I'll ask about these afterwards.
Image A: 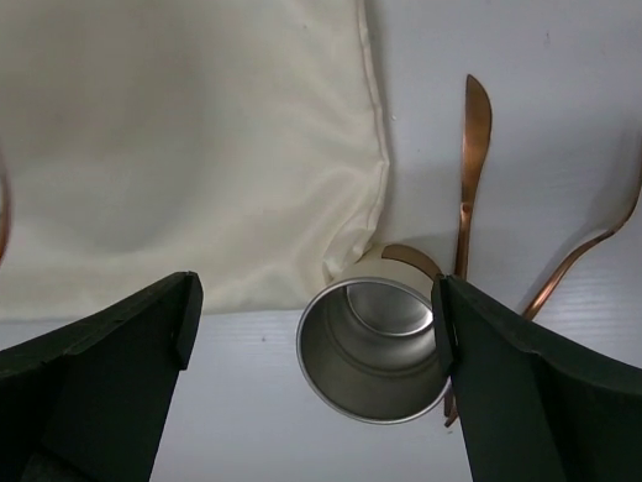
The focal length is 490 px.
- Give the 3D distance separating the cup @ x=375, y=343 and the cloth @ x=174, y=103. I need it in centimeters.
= 19.7
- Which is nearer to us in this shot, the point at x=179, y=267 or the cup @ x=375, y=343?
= cup @ x=375, y=343
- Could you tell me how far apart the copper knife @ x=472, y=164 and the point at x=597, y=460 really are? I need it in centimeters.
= 23.1
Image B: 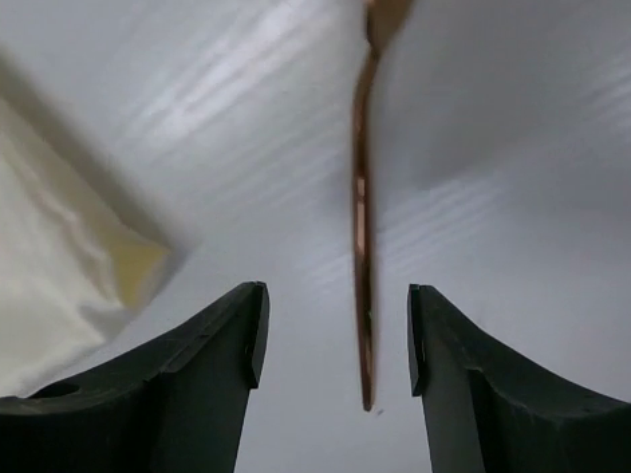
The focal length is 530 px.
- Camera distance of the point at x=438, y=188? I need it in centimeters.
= 16.8
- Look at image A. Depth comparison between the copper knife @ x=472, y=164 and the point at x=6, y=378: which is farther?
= copper knife @ x=472, y=164
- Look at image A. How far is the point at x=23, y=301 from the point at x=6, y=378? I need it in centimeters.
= 37.3
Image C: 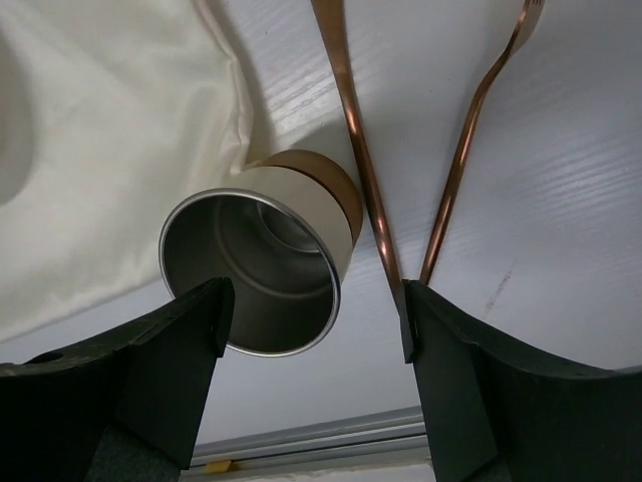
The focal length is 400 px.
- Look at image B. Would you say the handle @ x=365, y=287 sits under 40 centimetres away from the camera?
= yes
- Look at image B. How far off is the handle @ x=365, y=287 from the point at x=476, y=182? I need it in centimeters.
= 5.7
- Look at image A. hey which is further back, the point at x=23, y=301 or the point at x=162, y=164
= point at x=23, y=301
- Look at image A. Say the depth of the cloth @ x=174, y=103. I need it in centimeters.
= 30.9
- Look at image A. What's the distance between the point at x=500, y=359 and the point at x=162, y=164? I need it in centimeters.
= 27.8
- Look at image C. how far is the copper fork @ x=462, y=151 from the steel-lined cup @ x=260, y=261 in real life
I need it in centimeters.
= 11.8
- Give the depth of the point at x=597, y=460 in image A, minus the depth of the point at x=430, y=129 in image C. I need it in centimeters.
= -12.8
